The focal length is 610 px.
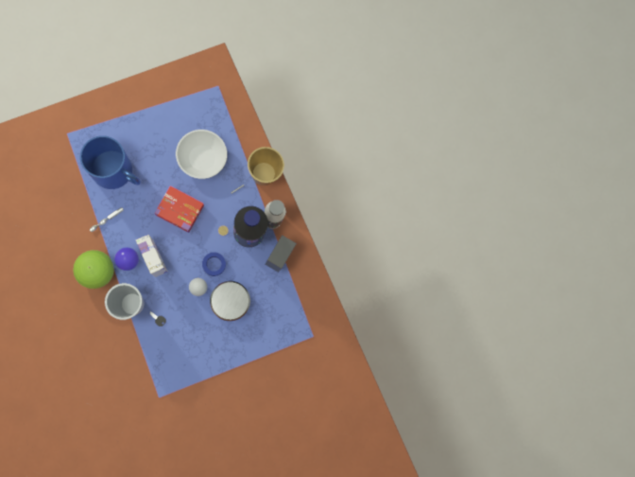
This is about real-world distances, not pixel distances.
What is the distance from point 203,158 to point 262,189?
147 mm

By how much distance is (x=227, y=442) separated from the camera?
1260 millimetres

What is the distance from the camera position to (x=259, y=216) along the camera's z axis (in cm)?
116.8

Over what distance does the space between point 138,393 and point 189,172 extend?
1.567 feet

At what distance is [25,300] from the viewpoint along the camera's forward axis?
1244mm

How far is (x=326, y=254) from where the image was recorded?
2.111 m

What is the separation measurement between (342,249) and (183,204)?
0.918 meters

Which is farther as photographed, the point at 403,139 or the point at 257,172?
the point at 403,139

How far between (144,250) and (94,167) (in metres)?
0.238

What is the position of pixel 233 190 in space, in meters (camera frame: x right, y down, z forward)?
(-0.186, -0.106, 1.336)

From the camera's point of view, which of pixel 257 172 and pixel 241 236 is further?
pixel 257 172

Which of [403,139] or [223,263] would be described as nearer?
[223,263]

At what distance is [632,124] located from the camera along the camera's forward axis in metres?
2.362

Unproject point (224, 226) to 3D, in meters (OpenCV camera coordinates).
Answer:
(-0.205, -0.026, 1.323)

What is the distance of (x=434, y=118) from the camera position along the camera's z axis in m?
2.247

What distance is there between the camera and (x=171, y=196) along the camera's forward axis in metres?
1.289

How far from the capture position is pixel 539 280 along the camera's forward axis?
2210 mm

